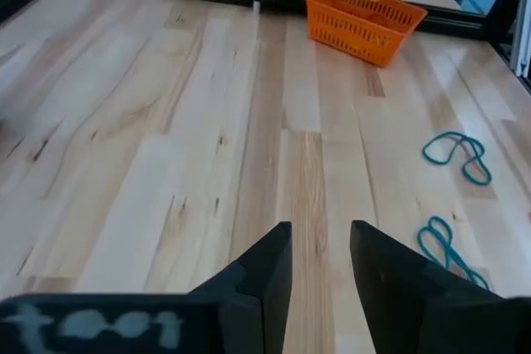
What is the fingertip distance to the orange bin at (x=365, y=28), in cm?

approximately 39.6 cm

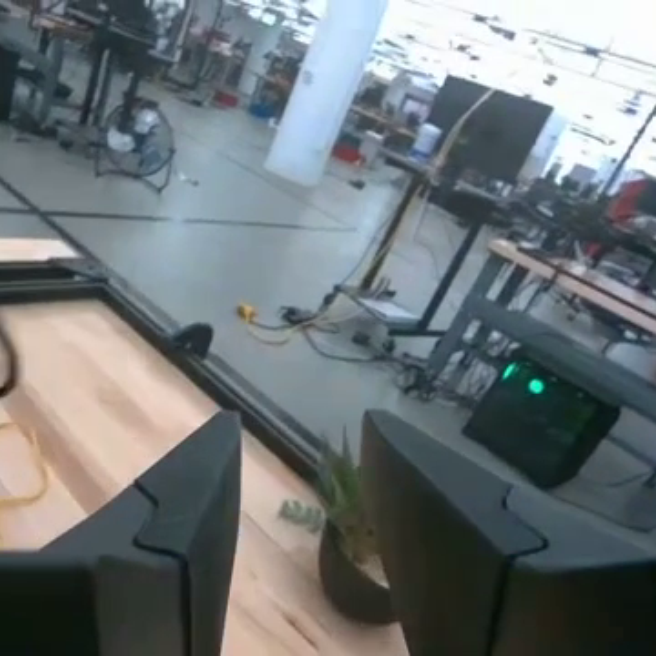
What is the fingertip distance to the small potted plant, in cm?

approximately 38.7 cm

